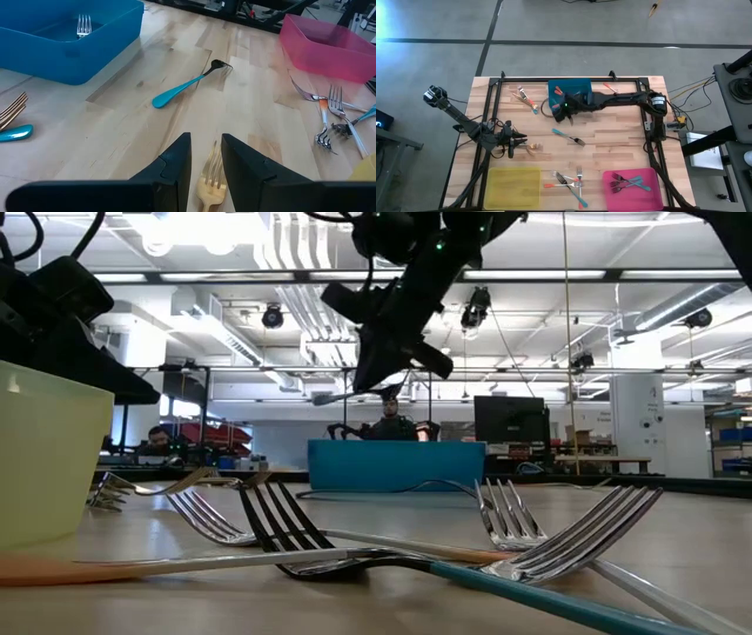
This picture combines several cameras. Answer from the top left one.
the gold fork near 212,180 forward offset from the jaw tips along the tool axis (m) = 0.060
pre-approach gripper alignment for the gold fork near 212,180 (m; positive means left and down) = (-0.013, 0.080)
